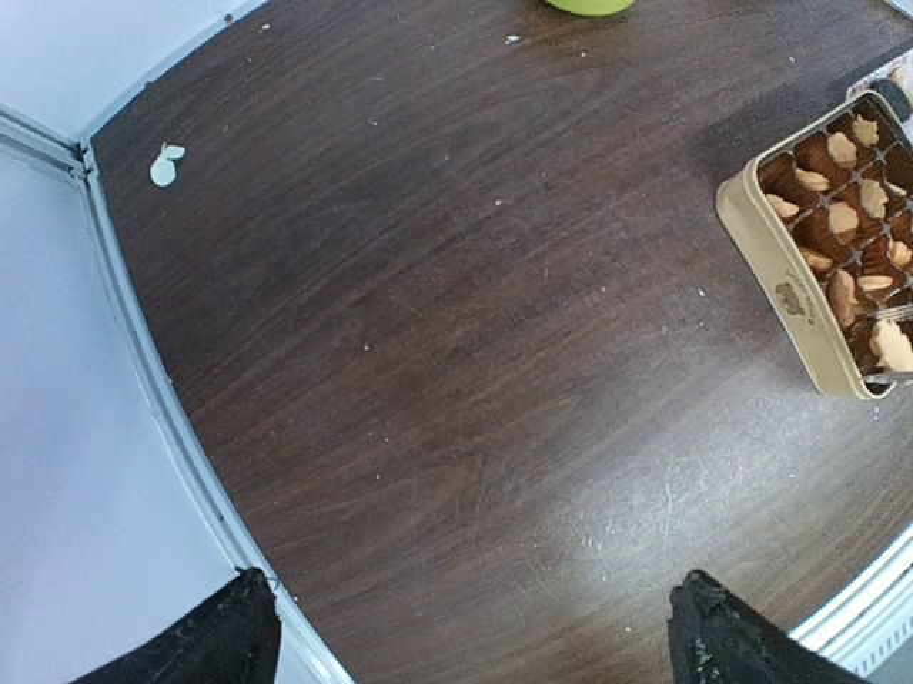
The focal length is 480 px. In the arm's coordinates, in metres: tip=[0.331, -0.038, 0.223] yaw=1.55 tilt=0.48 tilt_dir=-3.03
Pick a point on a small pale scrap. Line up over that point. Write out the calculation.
Small pale scrap: at (163, 171)
Going straight down, the gripper lands at: (495, 456)
Offset right in the image: about -0.271 m
Offset up in the image: about 0.216 m
Image right, in the arm's axes = (cos(yaw), sin(yaw)) = (cos(1.55), sin(1.55)) = (0.021, 1.000)
Image up, in the arm's axes = (-sin(yaw), cos(yaw)) = (-1.000, 0.021)
Move = offset right * image right + offset up * image up = -0.271 * (0.021, 1.000) + 0.216 * (-1.000, 0.021) = (-0.222, -0.266) m
Target = tip + move = (0.331, -0.038) + (-0.222, -0.266) = (0.109, -0.304) m
Length of the move = sqrt((-0.222)^2 + (-0.266)^2) = 0.346 m
Already lined up (within 0.02 m)? 0.346 >= 0.02, so no
